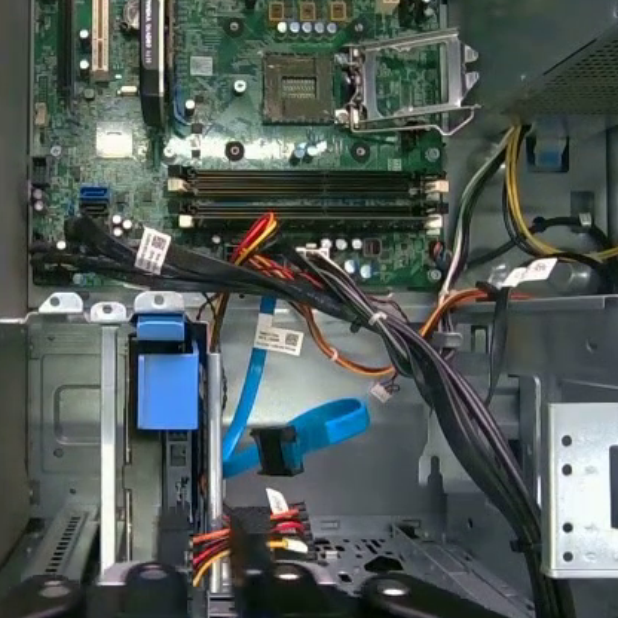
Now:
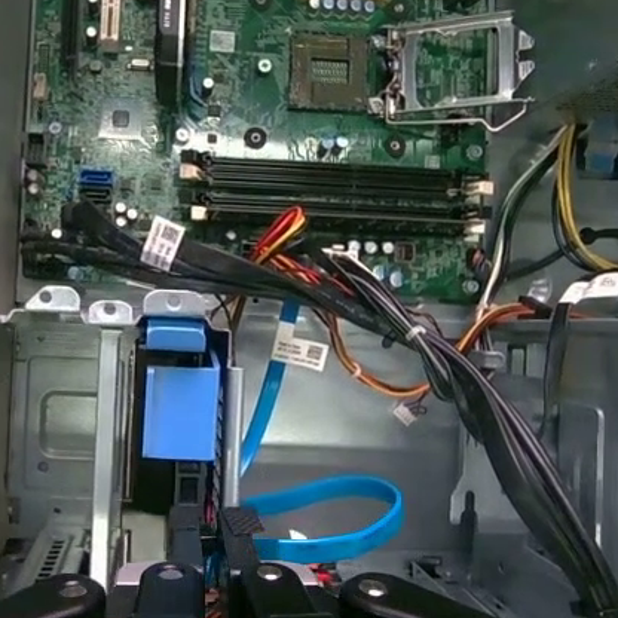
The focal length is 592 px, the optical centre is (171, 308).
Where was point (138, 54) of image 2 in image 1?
[127, 81]
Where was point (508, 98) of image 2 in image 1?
[457, 106]
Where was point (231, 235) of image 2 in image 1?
[216, 239]
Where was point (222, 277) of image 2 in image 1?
[206, 277]
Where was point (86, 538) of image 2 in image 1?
[99, 514]
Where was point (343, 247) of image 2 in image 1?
[316, 245]
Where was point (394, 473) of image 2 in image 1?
[374, 445]
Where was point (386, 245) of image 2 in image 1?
[355, 242]
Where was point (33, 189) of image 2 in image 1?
[39, 206]
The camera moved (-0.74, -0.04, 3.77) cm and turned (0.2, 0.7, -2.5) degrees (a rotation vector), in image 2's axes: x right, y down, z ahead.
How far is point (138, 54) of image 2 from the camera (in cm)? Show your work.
Same point in image 1: (127, 81)
Lens distortion: small
Corrected for the turn = (127, 81) rotated by (-0.2, -0.7, 2.5) degrees = (130, 81)
Disparity in y = 81 - 54 = 27 px
Pixels from centre = 81 - 308 = -227 px
Depth = (focal length * move down - pixels from centre * move ahead) / disparity = (592 * (-0.04) - (-227) * 3.77) / 27 = (-23.68 - (-855.79)) / 27 = 832.11 / 27 = 30.8 cm
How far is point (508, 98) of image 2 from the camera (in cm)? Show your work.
Same point in image 1: (457, 106)
Lens distortion: small
Corrected for the turn = (457, 106) rotated by (-0.2, -0.7, 2.5) degrees = (456, 122)
Disparity in x = 456 - 508 = -52 px
Pixels from centre = 456 - 171 = 285 px
Depth = (focal length * move right - pixels from centre * move ahead) / disparity = (592 * (-0.74) - 285 * 3.77) / (-52) = (-438.08 - 1074.45) / (-52) = -1512.53 / (-52) = 29.1 cm
